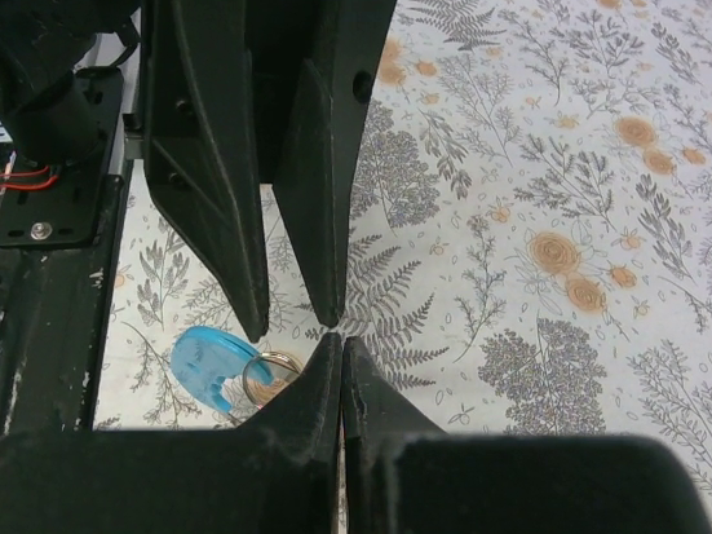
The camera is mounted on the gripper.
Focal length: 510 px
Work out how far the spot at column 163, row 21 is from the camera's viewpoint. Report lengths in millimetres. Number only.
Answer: 146
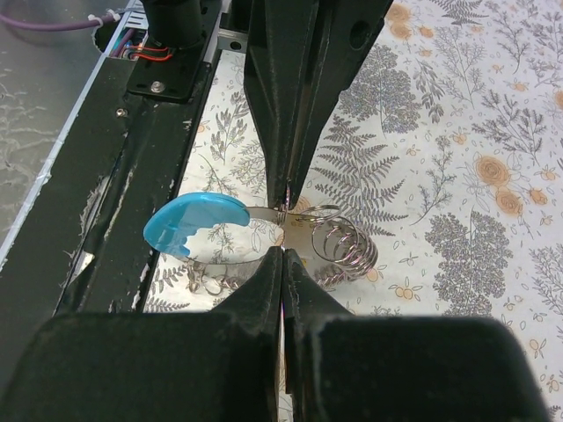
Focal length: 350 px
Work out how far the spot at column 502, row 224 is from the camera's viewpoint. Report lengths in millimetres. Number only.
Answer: 356
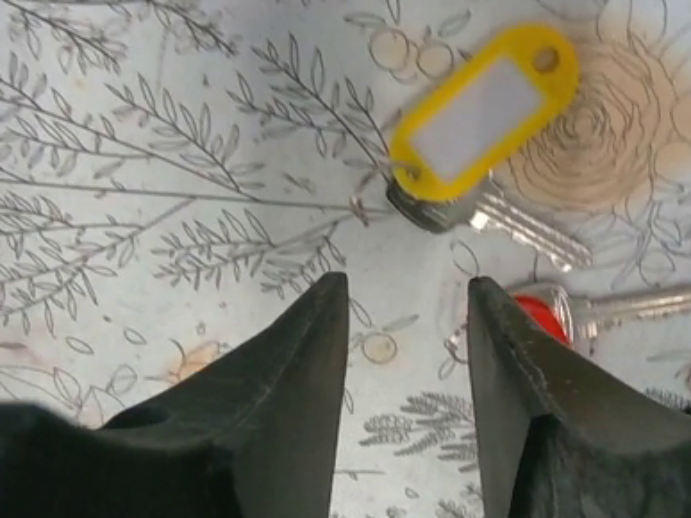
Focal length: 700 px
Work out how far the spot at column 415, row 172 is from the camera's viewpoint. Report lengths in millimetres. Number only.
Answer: 160
